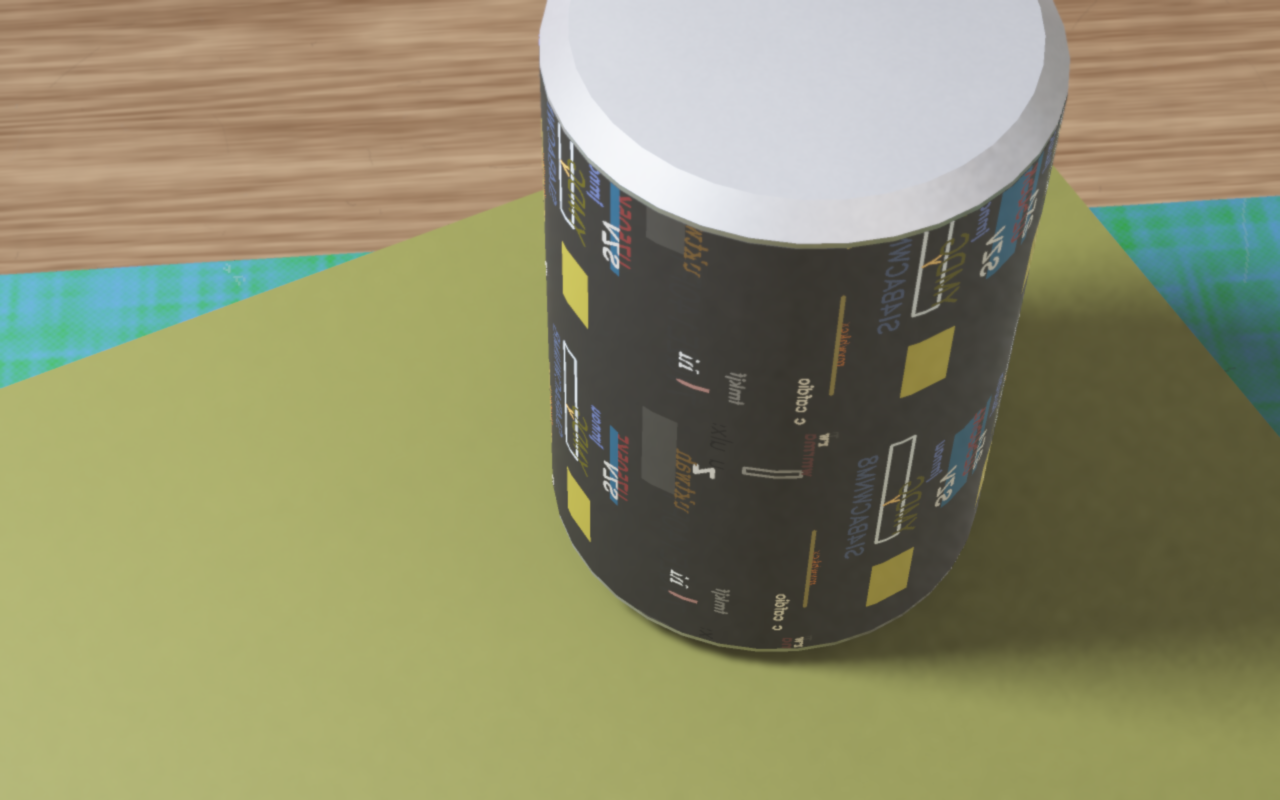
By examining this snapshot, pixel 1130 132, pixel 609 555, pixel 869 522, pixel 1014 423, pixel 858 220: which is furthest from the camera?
pixel 1130 132

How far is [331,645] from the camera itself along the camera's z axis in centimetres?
39.2

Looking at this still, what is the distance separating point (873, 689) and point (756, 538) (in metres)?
0.043

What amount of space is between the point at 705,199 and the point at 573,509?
0.095 m

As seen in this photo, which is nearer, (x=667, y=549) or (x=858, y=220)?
(x=858, y=220)

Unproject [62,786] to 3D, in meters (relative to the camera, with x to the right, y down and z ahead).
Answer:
(-0.092, 0.062, 0.375)

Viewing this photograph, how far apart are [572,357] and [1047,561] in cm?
9.9

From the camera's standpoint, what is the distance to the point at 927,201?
308 mm

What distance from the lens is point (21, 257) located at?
55.70 inches

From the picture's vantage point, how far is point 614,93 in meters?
0.317

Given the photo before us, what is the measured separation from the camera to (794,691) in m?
0.387

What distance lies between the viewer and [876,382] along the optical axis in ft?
1.089

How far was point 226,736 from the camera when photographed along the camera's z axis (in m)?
0.381

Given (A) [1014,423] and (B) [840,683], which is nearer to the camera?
(B) [840,683]

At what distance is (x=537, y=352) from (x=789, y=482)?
0.306ft

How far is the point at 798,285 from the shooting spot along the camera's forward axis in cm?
31.3

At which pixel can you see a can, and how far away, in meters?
[786,294], 0.314 meters

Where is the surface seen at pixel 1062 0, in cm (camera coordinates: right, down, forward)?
(28.0, -26.5, 156.1)
